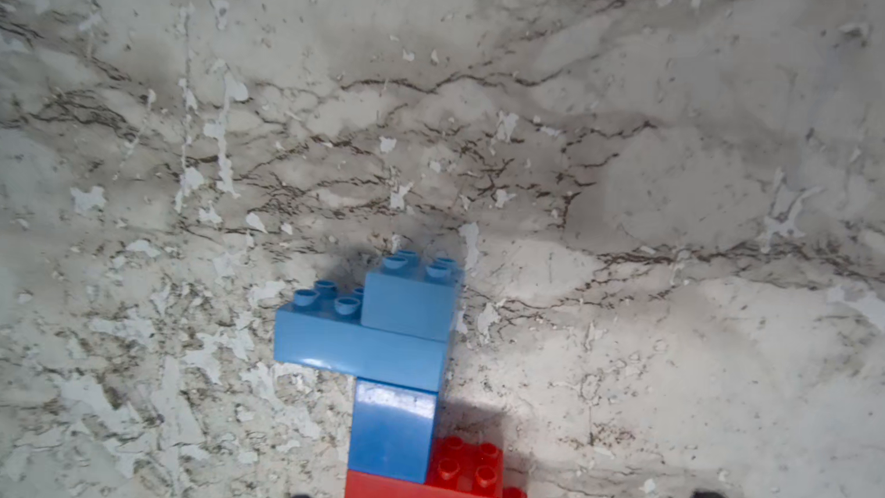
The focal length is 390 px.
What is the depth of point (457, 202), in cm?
16.2
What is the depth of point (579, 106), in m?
0.152
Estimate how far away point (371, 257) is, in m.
0.168
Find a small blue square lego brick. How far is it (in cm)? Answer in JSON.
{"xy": [411, 293], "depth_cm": 13.8}
